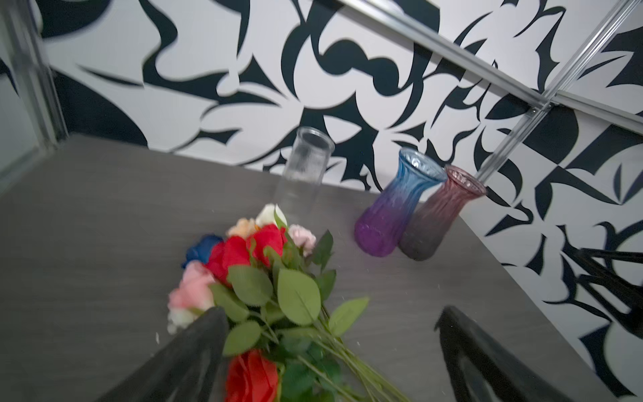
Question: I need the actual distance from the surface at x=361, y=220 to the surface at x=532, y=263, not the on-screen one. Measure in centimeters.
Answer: About 59.2 centimeters.

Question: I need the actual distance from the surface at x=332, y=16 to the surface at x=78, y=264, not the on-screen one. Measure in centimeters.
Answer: About 57.7 centimeters.

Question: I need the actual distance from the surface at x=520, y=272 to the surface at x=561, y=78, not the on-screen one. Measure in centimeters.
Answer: About 56.5 centimeters.

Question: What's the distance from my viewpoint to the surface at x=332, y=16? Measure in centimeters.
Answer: 47.2 centimeters.

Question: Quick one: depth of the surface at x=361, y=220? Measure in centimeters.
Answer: The depth is 52.5 centimeters.

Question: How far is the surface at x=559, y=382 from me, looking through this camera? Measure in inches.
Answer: I'd estimate 17.6 inches.

